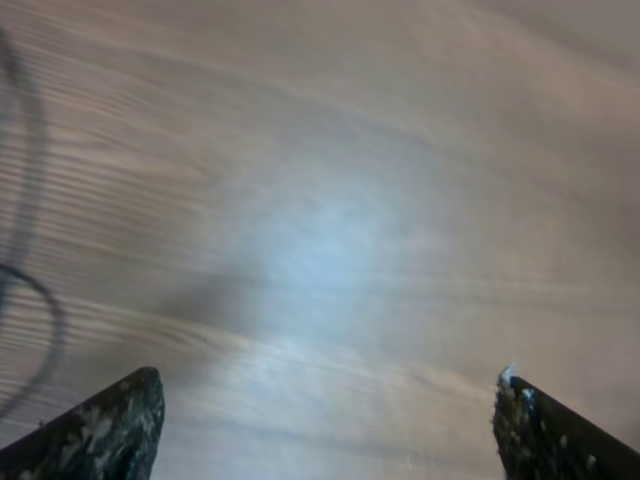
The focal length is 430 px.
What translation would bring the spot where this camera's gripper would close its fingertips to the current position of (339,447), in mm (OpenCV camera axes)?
(14, 144, 275)

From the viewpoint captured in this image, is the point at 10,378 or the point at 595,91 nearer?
the point at 10,378

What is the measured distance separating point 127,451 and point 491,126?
43.4cm

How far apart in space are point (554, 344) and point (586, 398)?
68mm

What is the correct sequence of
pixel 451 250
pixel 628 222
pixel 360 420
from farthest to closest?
pixel 628 222 > pixel 451 250 > pixel 360 420

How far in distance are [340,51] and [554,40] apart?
0.245 metres

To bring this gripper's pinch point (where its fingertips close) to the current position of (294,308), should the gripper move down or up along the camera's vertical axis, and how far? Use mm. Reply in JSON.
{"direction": "down", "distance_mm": 24}

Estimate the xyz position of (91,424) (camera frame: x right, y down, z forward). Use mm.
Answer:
(-36, 29, 69)

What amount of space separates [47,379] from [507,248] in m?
0.410

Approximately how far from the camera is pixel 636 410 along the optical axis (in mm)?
445

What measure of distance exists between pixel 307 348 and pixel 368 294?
0.236 ft

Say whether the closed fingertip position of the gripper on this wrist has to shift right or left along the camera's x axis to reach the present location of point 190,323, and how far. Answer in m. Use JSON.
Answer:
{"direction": "left", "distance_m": 0.106}

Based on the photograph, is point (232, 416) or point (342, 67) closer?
point (232, 416)

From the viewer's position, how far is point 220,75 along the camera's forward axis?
14.64 inches

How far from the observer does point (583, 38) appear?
463mm

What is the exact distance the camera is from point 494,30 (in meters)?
0.439

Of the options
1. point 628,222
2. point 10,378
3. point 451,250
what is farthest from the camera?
point 628,222

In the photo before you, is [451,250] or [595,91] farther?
[595,91]

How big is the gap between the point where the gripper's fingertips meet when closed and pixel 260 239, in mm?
280

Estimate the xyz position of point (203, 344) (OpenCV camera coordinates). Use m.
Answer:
(-0.093, 0.084, 0.352)

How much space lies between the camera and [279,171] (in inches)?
14.82

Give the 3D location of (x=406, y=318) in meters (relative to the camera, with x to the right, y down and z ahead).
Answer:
(0.079, 0.071, 0.393)

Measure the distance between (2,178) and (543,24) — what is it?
0.525 m

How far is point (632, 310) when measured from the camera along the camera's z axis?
45.3 cm

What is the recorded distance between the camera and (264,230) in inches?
14.54

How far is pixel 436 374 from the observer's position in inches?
15.57

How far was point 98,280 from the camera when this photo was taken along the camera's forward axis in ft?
1.108
